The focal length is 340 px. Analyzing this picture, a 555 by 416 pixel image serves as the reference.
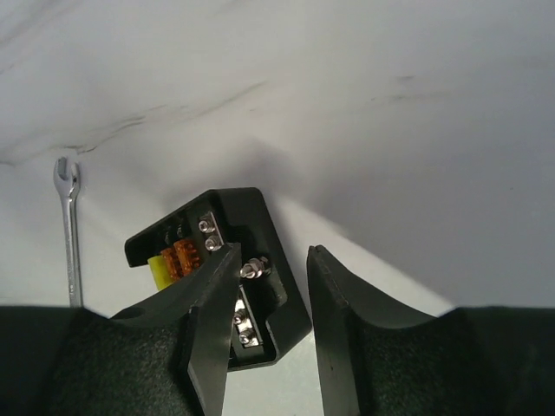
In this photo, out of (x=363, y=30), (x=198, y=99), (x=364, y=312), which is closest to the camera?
(x=364, y=312)

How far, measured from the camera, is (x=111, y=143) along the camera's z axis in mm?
255

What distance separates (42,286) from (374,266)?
13.94 inches

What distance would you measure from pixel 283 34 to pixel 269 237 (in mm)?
100

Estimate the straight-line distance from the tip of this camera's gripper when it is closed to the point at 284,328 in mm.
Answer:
40

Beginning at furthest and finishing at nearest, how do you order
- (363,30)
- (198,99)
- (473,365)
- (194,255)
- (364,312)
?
(198,99) → (194,255) → (363,30) → (364,312) → (473,365)

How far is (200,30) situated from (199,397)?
0.627ft

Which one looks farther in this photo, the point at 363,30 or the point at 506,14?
the point at 363,30

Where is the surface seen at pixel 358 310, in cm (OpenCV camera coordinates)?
(1.8, 2.3, 7.7)

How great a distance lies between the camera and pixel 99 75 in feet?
0.837

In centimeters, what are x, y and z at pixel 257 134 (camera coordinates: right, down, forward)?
(-1.2, -4.0, 18.0)

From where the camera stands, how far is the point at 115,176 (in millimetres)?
256

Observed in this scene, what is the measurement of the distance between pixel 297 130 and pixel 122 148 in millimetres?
148

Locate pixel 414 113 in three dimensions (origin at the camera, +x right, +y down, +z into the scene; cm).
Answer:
(5.4, -3.9, 13.7)

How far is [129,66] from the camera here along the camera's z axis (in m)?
0.234

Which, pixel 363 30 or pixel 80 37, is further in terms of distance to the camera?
pixel 80 37

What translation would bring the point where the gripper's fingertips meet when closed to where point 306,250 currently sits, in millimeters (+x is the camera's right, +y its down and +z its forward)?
(19, 2, 22)

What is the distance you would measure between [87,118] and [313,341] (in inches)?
9.53

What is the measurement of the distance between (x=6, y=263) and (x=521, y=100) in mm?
506

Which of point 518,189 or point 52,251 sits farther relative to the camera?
point 52,251

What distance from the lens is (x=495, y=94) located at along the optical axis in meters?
0.121

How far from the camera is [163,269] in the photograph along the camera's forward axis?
0.606ft

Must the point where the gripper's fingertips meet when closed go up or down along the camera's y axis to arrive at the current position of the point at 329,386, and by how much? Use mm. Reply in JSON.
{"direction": "down", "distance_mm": 30}

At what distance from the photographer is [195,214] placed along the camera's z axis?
17.2 centimetres

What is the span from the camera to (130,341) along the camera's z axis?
44mm

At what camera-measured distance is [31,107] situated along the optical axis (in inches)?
12.69

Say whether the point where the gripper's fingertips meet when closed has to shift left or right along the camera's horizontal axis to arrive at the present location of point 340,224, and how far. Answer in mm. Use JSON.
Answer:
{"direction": "right", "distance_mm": 34}
